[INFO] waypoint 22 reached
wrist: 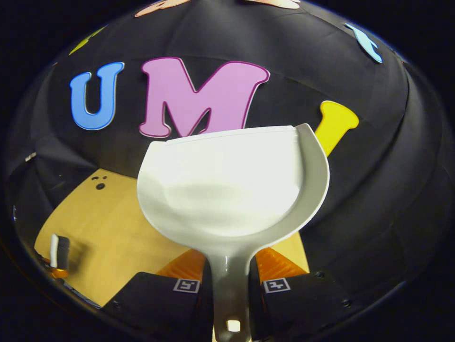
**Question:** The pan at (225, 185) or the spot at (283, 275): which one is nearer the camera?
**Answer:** I'd say the spot at (283, 275).

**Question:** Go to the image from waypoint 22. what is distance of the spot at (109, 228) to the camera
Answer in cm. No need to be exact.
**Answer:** Depth: 28 centimeters.

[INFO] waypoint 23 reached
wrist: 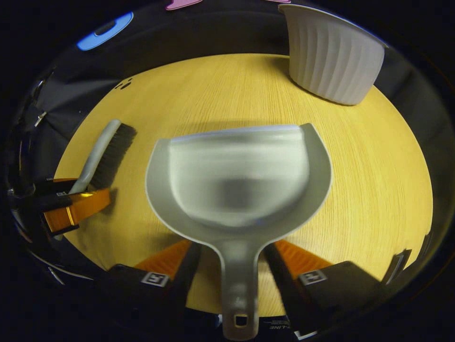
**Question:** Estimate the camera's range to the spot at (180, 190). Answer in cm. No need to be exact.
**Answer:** Roughly 17 centimeters.

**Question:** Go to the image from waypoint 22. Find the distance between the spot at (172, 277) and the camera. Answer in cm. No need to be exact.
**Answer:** It's about 7 centimeters away.

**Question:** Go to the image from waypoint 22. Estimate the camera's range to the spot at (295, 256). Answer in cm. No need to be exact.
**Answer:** Depth: 30 centimeters.

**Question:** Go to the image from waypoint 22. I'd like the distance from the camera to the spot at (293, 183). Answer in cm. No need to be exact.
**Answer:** 14 centimeters.

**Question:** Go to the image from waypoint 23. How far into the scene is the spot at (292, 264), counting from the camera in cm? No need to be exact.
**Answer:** Estimated at 8 centimeters.

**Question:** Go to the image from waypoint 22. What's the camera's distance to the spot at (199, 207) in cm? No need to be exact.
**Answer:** That's 14 centimeters.

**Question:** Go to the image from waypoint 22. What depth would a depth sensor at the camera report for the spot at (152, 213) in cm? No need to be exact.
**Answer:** 12 centimeters, roughly.

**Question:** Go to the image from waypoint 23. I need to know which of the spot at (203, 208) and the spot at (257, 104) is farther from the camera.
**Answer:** That's the spot at (257, 104).

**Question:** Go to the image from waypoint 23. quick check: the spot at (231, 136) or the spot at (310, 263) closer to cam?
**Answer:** the spot at (310, 263)

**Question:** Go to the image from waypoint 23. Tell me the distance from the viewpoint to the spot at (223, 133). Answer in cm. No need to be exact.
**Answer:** Estimated at 17 centimeters.

